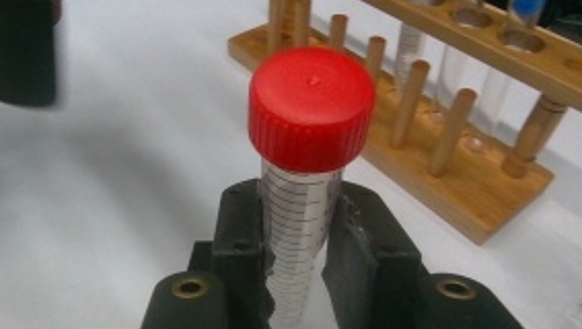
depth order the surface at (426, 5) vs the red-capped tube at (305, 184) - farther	The surface at (426, 5)
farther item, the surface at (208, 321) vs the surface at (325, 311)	The surface at (325, 311)
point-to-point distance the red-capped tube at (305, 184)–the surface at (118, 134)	10 inches
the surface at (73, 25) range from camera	16 inches
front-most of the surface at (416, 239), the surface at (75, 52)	The surface at (416, 239)
